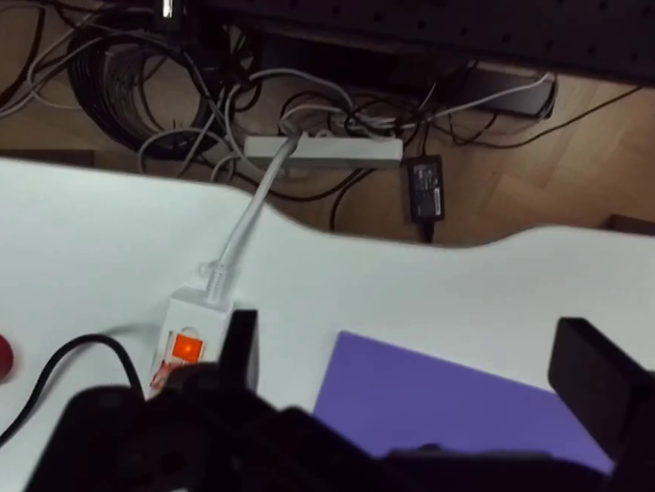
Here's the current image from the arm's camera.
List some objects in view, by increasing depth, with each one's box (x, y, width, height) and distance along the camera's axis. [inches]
- purple sheet: [314, 332, 297, 140]; 18.9 in
- white power strip: [244, 136, 160, 33]; 46.6 in
- black power adapter: [405, 155, 40, 88]; 47.3 in
- black cable coil: [67, 13, 164, 148]; 48.6 in

